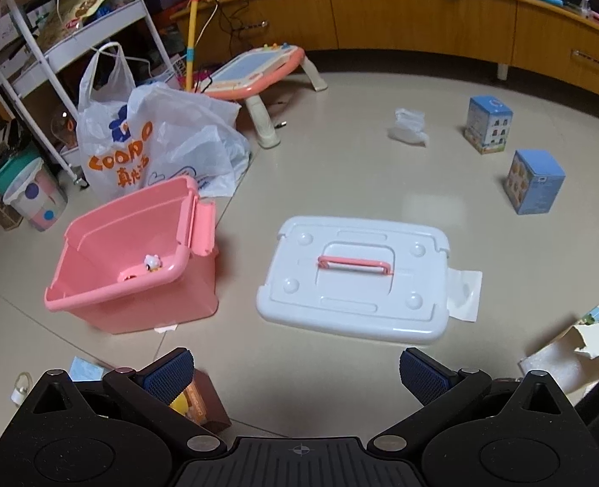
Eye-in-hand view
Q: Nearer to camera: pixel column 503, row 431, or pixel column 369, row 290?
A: pixel column 503, row 431
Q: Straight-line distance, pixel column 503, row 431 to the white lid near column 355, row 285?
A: 16.1in
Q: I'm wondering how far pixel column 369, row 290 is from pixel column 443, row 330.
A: 4.8in
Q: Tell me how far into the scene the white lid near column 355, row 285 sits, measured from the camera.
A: 17.9in
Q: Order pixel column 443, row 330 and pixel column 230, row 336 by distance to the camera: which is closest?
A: pixel column 443, row 330
